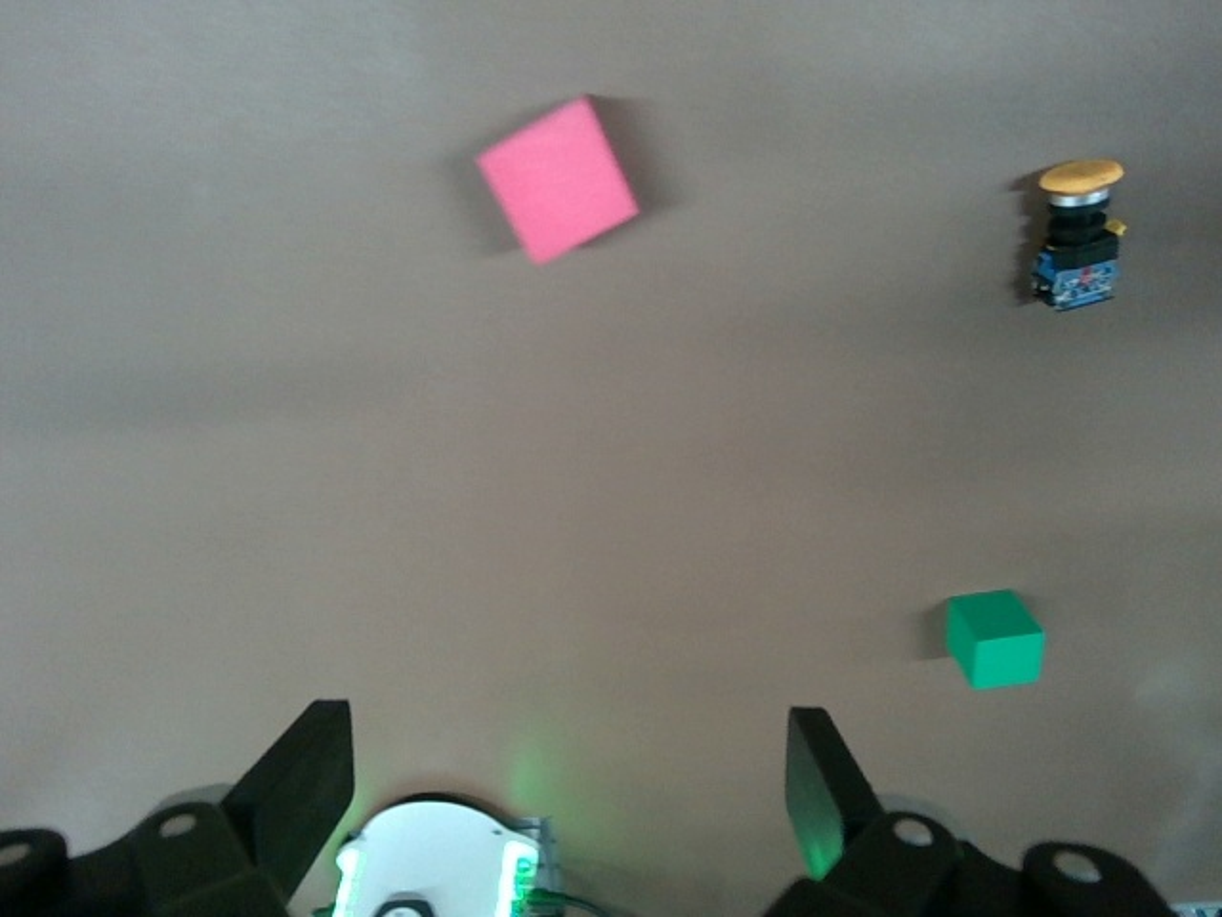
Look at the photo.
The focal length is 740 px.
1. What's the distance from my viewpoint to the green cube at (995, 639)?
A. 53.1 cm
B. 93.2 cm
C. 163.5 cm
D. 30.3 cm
A.
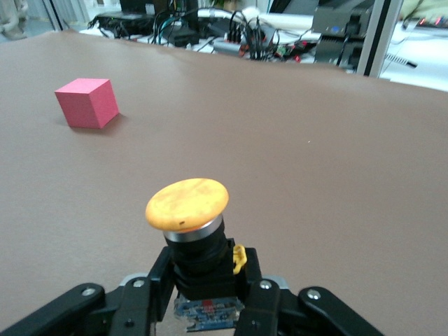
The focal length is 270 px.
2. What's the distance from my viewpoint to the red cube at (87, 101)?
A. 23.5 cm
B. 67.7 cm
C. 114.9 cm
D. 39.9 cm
D.
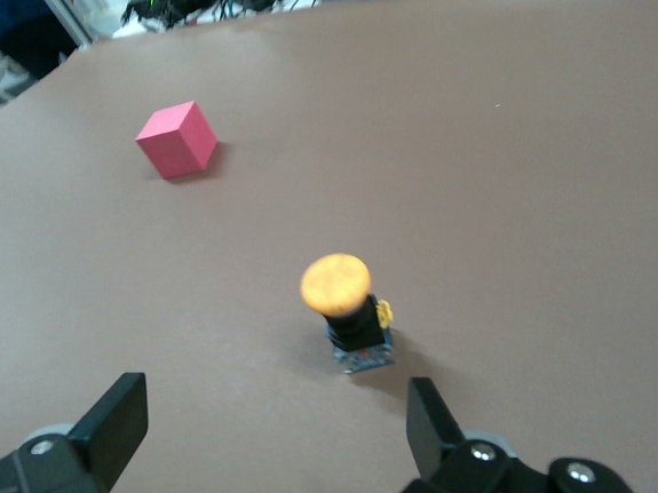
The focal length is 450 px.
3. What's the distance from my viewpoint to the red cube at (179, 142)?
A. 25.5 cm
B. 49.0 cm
B.
